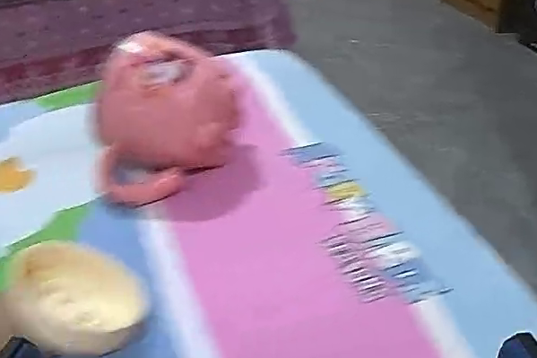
Prompt: The cream cup at <77, 297> vs the pink piggy mug at <169, 116>: which one is larger in actual size?
Response: The pink piggy mug

Prompt: The pink piggy mug at <169, 116> is the destination. Which way should the cream cup at <77, 297> be pushed: left or right?
Response: Right

Prompt: Take the pink piggy mug at <169, 116> as the reference point: in the frame, is the cream cup at <77, 297> up or down from it?
Response: Down

